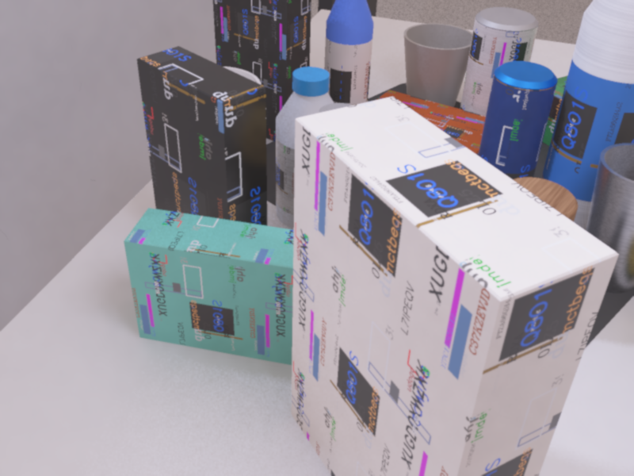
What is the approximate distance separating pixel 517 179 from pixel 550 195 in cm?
2.9

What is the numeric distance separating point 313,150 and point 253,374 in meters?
0.218

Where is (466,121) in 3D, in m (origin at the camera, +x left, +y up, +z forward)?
(-0.163, 0.127, 0.763)

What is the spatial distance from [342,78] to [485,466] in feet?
1.780

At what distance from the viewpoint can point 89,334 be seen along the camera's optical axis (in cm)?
51.7

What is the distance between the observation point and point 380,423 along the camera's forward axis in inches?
13.47

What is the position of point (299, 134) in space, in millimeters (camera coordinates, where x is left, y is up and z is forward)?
(8, 49, 334)

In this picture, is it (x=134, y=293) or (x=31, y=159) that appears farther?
(x=31, y=159)

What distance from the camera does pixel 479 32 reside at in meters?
0.741

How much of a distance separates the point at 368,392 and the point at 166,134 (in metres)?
0.275

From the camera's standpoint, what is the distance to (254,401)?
18.54 inches

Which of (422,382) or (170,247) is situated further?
(170,247)

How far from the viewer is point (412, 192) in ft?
0.931

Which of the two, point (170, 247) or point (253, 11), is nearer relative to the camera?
point (170, 247)

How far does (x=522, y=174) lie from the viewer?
2.060ft

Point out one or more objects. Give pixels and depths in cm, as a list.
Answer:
- cup [435, 64]: 78.6 cm
- box [204, 137]: 49.0 cm
- can [517, 117]: 59.4 cm

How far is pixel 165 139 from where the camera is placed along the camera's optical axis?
20.86 inches

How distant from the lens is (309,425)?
43.6cm
